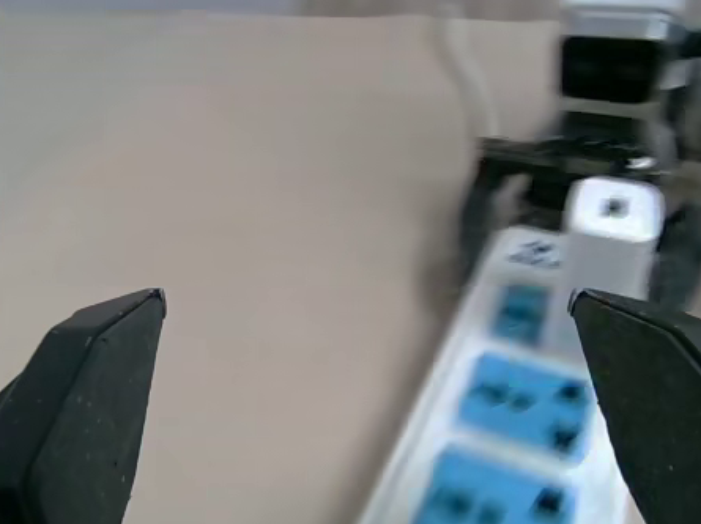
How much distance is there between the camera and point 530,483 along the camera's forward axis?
0.561 ft

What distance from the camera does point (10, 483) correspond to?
0.181 ft

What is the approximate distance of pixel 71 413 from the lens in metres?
0.064

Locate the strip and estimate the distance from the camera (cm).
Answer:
(497,515), 16.4 cm

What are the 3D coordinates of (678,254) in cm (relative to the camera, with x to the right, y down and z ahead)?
(13.4, -0.3, 26.2)

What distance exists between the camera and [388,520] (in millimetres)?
166

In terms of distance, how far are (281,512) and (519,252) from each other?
0.458ft

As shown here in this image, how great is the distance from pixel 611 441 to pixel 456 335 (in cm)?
12.7

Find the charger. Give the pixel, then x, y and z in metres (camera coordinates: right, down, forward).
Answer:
[613,238], at (0.077, -0.007, 0.188)

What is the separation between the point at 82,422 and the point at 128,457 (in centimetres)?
1.9

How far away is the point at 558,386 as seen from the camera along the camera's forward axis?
0.655 ft

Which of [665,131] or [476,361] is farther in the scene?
[665,131]

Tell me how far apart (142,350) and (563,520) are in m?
0.124

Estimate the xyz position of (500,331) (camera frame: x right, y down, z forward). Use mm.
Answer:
(52, 24, 222)

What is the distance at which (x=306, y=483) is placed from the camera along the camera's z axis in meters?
0.206

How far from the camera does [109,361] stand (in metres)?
0.076

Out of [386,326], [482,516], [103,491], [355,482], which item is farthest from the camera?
[386,326]

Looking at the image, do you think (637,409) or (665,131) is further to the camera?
(665,131)

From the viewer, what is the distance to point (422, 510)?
0.544 feet
